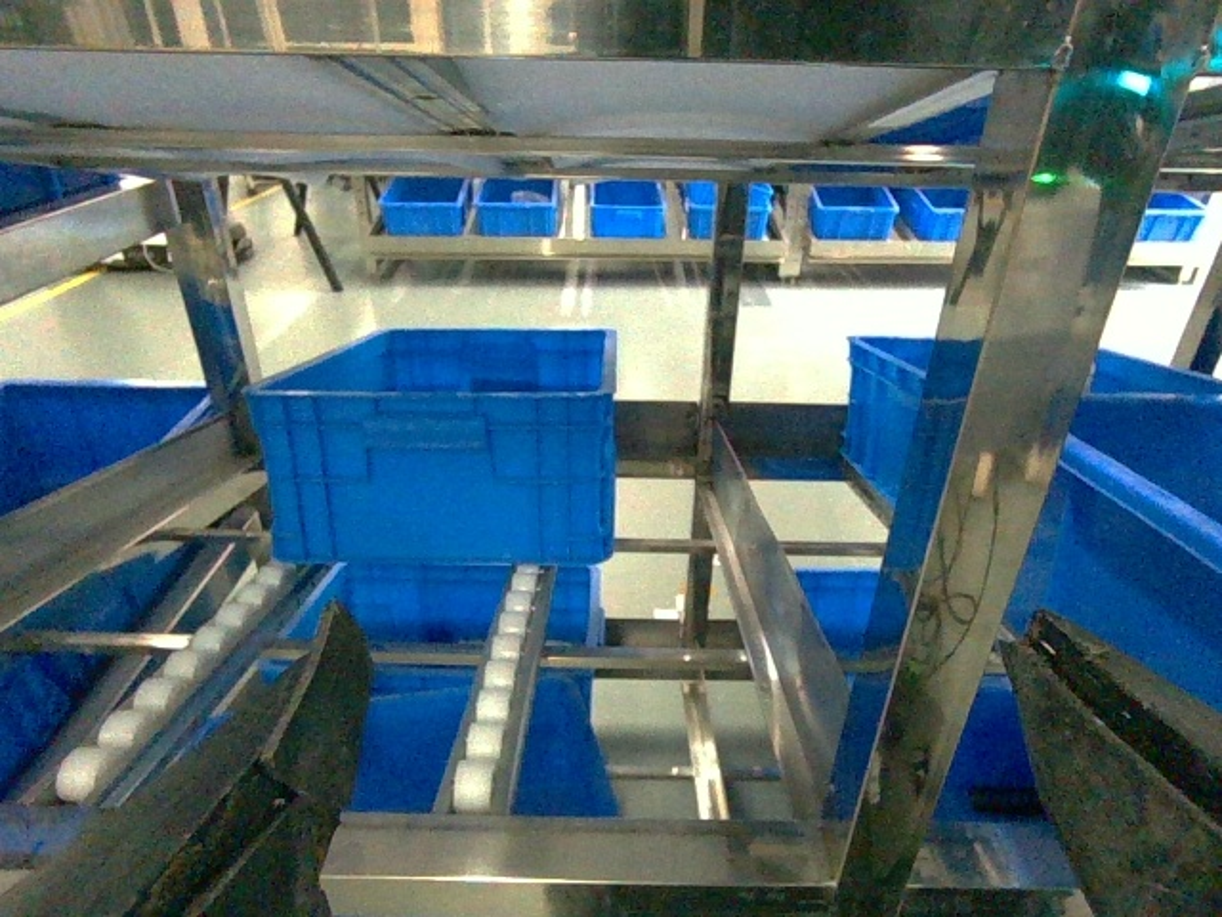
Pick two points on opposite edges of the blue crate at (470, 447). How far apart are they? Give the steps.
True size ≈ 30.5 cm
Opposite edges: (264, 447), (613, 447)
Apparent size = 613 - 264 = 349 px
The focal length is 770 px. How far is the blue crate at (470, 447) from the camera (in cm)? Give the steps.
Depth = focal length * true size / apparent size = 770 * 30.5 / 349 = 67.3 cm
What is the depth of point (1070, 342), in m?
0.244
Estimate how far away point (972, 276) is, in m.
0.246
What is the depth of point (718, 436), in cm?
103.6
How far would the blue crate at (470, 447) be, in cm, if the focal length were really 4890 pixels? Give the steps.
Depth = focal length * true size / apparent size = 4890 * 30.5 / 349 = 427.3 cm
